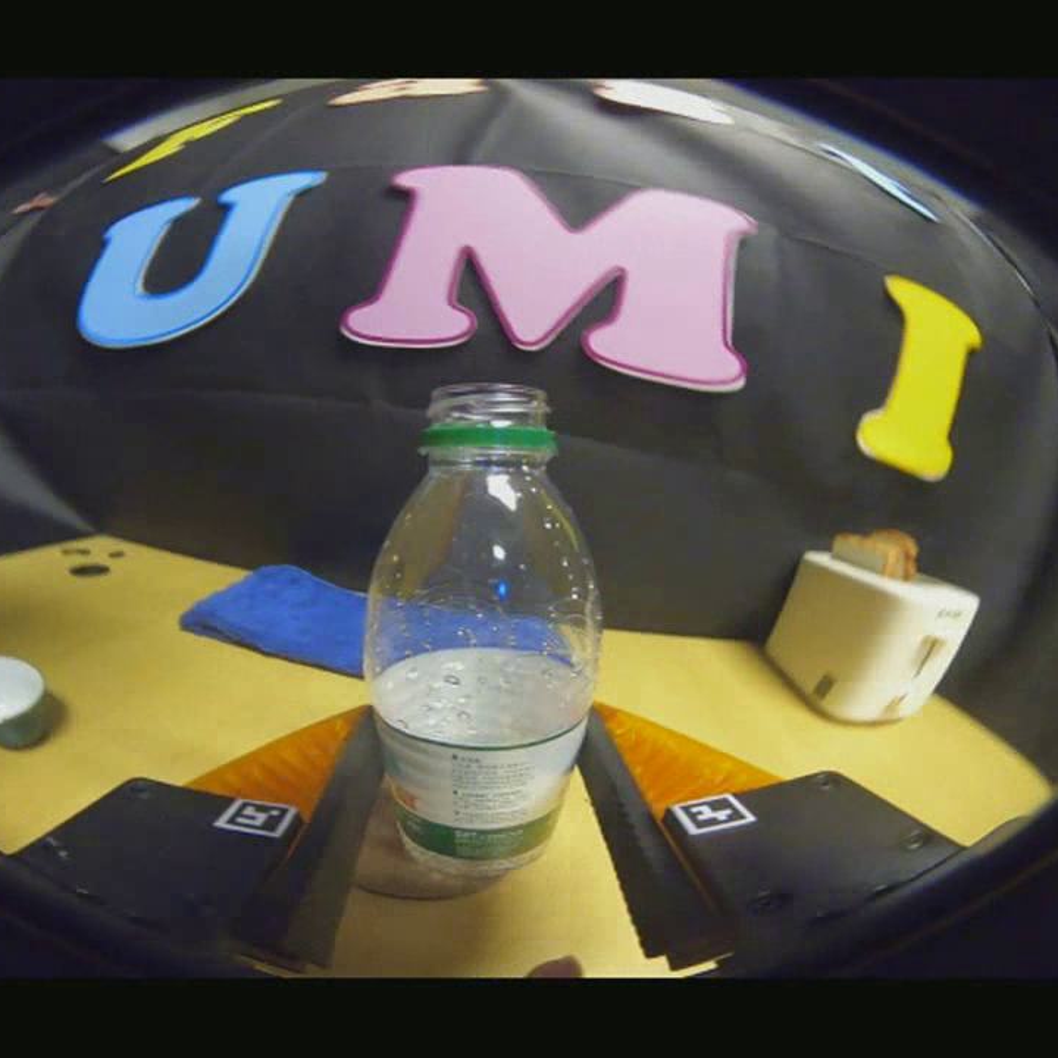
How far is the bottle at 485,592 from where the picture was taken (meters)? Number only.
0.108
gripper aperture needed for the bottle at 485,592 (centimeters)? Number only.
5.9
